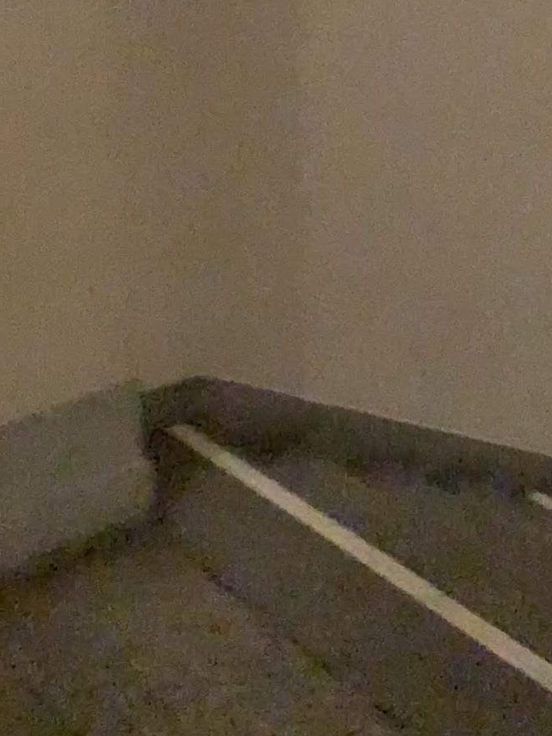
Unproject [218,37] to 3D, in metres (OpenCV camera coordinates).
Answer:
(-0.13, -0.74, 2.94)

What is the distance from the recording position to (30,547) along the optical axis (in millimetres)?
2612

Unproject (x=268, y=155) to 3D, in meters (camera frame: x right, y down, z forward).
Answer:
(-0.02, -0.50, 3.14)

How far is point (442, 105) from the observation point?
3432mm

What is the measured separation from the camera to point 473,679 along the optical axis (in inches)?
92.1

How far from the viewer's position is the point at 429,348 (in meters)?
3.70

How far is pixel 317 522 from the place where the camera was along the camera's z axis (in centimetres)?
275

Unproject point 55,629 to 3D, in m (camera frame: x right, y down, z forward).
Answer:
(-0.40, 0.46, 2.47)

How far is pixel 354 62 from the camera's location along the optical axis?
126 inches

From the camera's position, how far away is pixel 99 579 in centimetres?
261

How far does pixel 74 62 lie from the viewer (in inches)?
91.1

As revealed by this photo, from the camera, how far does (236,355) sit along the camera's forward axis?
3296 millimetres
